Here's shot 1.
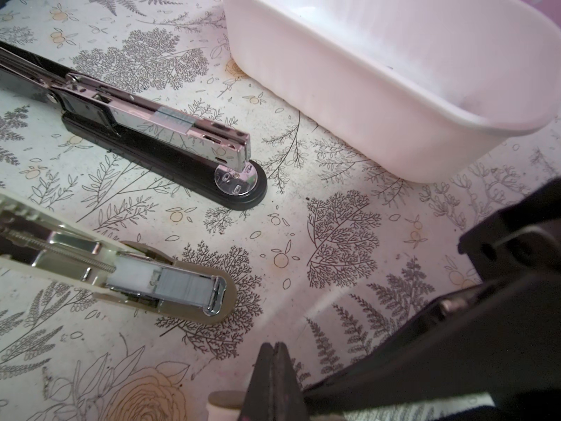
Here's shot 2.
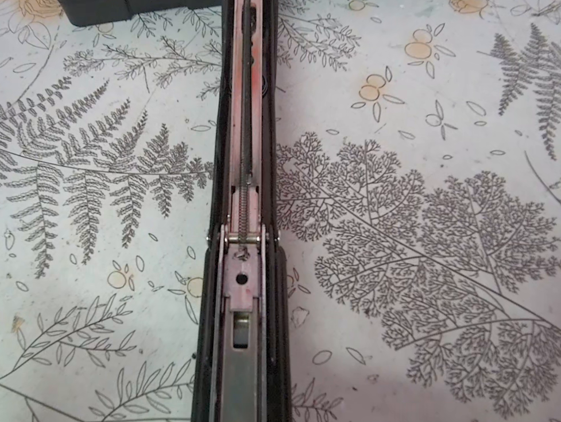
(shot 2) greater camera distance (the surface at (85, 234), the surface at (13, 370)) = the surface at (85, 234)
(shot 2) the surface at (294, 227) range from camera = 164 mm
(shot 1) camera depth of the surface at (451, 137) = 135 mm
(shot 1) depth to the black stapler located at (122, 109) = 147 mm
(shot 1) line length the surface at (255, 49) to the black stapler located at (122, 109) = 105 mm
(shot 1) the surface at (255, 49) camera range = 186 mm
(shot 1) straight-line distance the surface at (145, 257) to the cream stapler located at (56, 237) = 35 mm
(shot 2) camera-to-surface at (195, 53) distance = 209 mm
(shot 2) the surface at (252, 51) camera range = 171 mm
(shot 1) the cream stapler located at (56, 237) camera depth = 94 mm
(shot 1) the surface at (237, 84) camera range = 216 mm
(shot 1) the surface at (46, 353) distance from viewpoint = 111 mm
